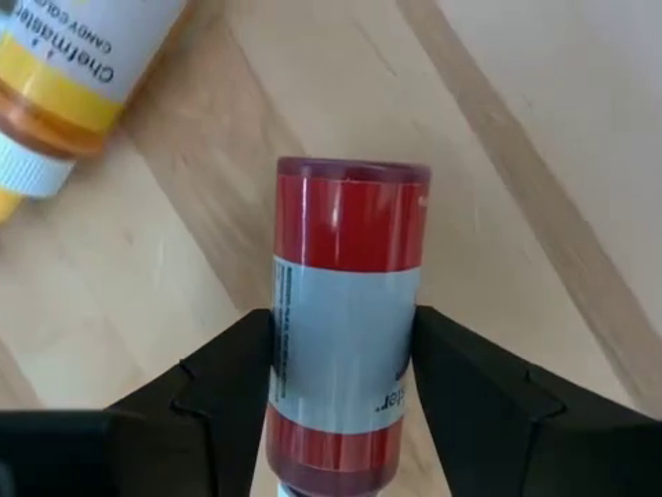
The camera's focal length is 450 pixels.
- Depth reading at the point at (562,300) (cm)? Roughly is fine. Return JSON.
- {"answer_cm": 14}
- is the camera less than 31 centimeters away from the point at (76,262)
Return JSON.
- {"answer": true}
- I want to know how far the point at (326,116) is from the camera. (Unit: cm) Roughly is fine. Return JSON.
- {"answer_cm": 14}
- I want to know how far the point at (407,312) is from the camera. (Unit: cm) Roughly is fine. Return JSON.
- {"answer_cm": 10}
- What's the distance to the point at (178,66) from the camera position (cm)? Roughly is fine. Return JSON.
- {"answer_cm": 14}
